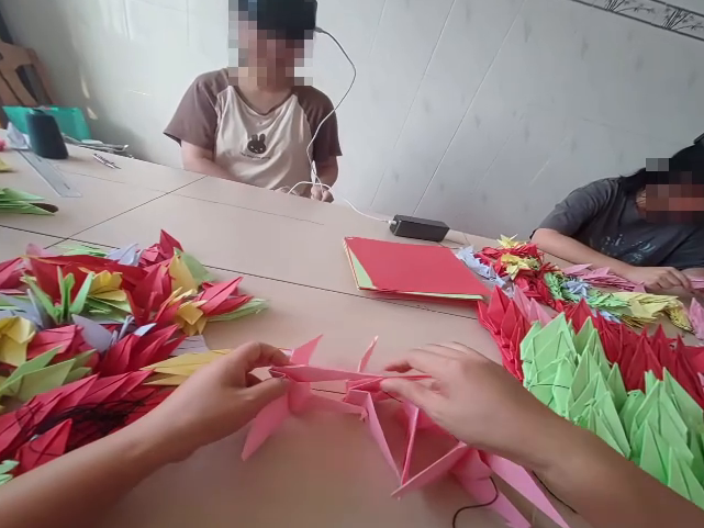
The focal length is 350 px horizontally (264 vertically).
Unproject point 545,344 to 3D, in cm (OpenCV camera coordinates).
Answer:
(25.4, 14.0, 43.9)

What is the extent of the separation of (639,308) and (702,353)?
6.94 inches

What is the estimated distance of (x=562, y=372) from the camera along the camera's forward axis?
38.5 cm

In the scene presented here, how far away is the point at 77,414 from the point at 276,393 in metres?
0.14

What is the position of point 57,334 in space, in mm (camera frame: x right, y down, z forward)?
(-253, 80, 286)

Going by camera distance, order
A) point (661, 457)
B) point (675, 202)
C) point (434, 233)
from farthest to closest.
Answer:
point (675, 202) → point (434, 233) → point (661, 457)

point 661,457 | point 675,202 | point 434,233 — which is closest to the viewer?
point 661,457

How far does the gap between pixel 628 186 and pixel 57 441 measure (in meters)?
1.43

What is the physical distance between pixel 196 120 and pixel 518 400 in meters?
1.16

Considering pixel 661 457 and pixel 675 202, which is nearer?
pixel 661 457

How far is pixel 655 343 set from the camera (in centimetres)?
50.5

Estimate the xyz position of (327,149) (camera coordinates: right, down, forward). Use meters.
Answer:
(-0.078, -0.476, 1.198)

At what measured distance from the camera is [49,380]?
0.26m

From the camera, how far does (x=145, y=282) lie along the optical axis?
40.9 cm

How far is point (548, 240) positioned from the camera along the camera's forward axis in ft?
3.30

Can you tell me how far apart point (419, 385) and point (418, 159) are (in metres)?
1.85

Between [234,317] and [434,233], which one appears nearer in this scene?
[234,317]

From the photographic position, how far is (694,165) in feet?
3.09

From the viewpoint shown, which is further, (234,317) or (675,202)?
(675,202)

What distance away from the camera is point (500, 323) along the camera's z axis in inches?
19.75

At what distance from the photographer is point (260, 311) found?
43.5 cm

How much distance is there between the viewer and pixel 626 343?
0.48 metres

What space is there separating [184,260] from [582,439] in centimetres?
48.1
